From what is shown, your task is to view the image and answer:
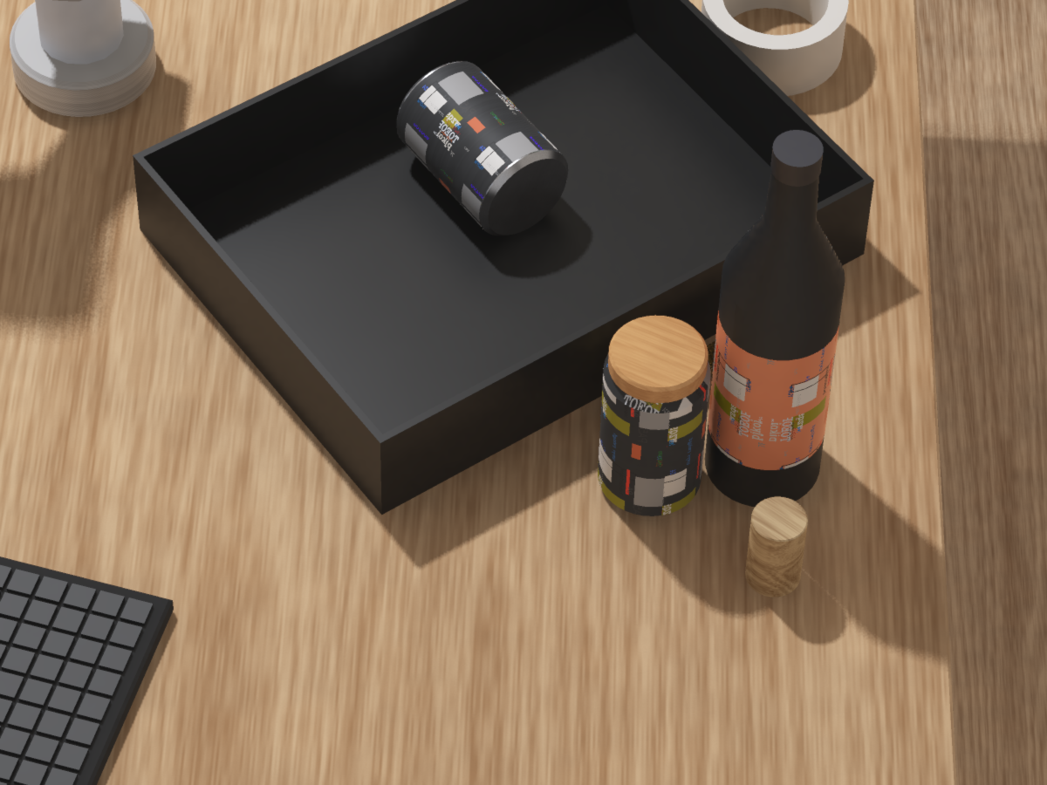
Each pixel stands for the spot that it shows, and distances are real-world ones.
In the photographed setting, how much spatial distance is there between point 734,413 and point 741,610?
4.93 inches

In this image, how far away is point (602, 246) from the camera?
246.7cm

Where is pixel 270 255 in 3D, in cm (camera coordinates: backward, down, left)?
(-245.6, -9.4, 17.3)

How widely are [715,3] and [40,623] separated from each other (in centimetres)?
68.5

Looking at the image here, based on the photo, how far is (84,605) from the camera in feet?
7.380

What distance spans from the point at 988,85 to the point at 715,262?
1.345 meters

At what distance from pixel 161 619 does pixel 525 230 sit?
1.345 ft

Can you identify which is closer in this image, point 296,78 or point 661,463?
point 661,463

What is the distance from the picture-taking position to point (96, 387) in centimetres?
238.3

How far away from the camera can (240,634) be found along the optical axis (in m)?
2.259

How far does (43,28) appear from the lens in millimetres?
2513

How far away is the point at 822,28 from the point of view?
2.541 metres

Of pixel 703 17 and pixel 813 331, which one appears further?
pixel 703 17

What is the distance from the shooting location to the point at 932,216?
11.574ft

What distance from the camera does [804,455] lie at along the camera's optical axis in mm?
2298

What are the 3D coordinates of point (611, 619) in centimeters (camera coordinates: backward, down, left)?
(-227.1, 14.4, -5.6)

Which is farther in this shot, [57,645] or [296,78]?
[296,78]

